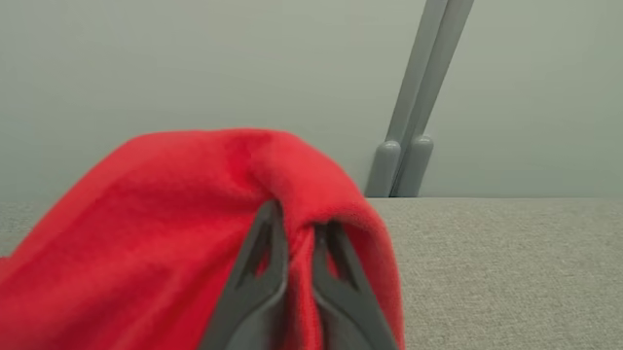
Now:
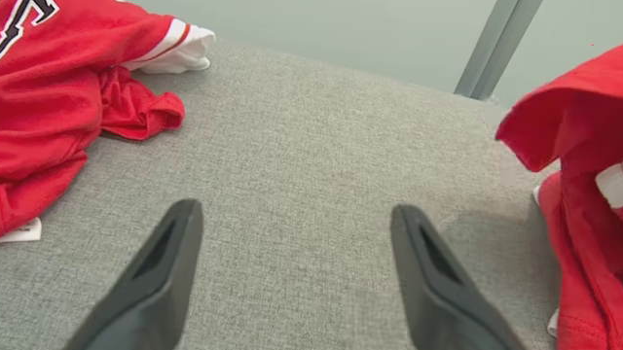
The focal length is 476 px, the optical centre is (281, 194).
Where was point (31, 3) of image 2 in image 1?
out of view
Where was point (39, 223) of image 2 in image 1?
out of view
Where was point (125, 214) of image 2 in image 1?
out of view
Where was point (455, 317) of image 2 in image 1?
on the gripper
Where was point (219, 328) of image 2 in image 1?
out of view
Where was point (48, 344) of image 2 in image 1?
out of view
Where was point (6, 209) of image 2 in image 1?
out of view
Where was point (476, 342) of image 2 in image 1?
on the gripper
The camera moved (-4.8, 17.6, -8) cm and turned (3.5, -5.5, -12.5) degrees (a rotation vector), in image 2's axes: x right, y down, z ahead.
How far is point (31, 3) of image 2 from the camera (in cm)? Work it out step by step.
In image 1: out of view, so can't triangulate
Depth ~ 25.8 cm
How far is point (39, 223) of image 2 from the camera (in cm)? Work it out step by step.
In image 1: out of view, so can't triangulate
Depth ~ 22.8 cm
